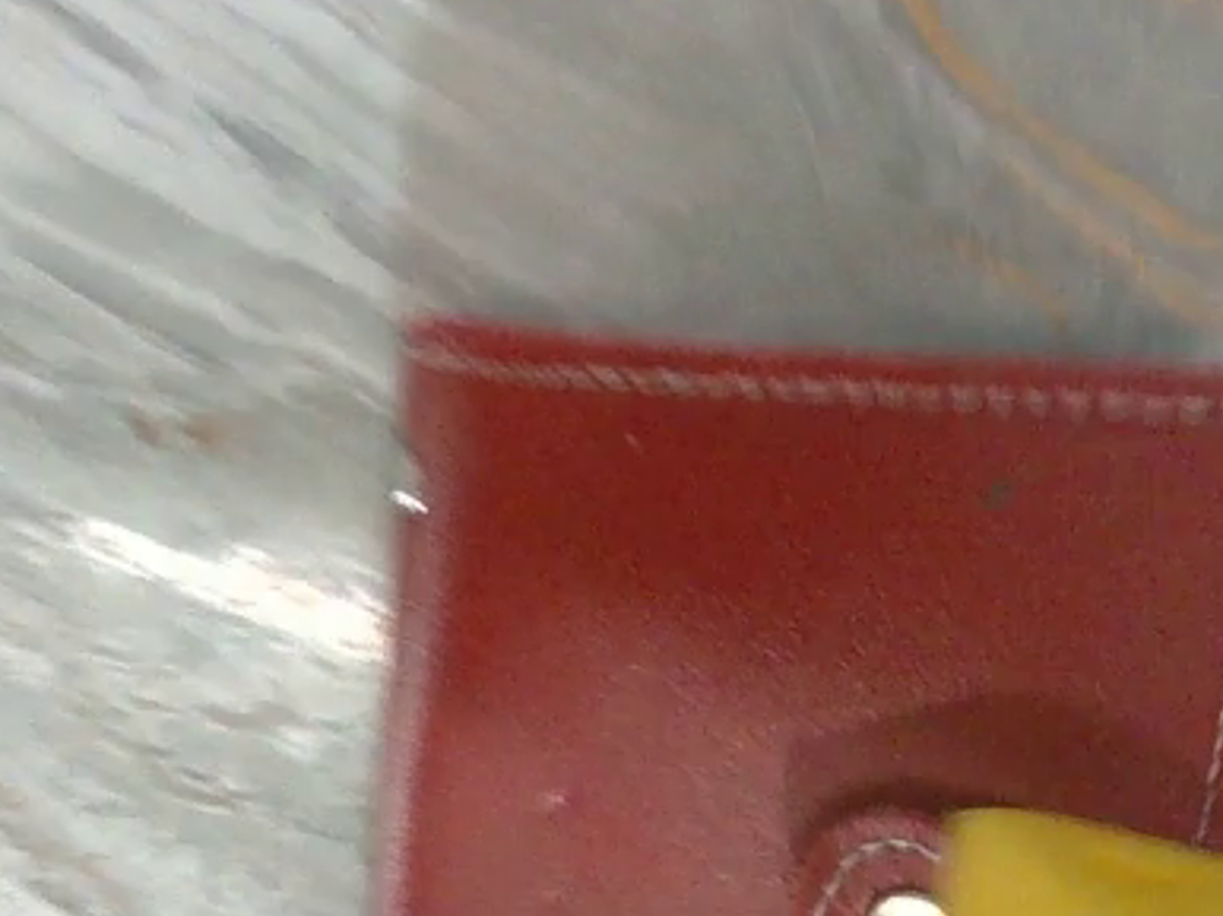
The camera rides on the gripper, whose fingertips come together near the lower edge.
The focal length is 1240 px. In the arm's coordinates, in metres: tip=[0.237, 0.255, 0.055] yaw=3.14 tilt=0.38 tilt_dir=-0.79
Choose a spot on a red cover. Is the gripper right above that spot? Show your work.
Red cover: at (746, 616)
Going straight down, the gripper lands at: (546, 688)
Error right in the picture ≈ 0.020 m
Error up in the picture ≈ 0.010 m
Picture right, in the arm's axes = (cos(yaw), sin(yaw)) = (cos(3.14), sin(3.14)) = (-1.000, 0.002)
Picture up, in the arm's axes = (-sin(yaw), cos(yaw)) = (-0.002, -1.000)
Move = error right × picture right + error up × picture up = 0.020 × (-1.000, 0.002) + 0.010 × (-0.002, -1.000) = (-0.020, -0.010) m
Target = tip + move = (0.237, 0.255) + (-0.020, -0.010) = (0.217, 0.245) m
Length of the move = √((-0.020)² + (-0.010)²) = 0.022 m
Lined up (within 0.02 m)? 0.022 ≥ 0.02, so no
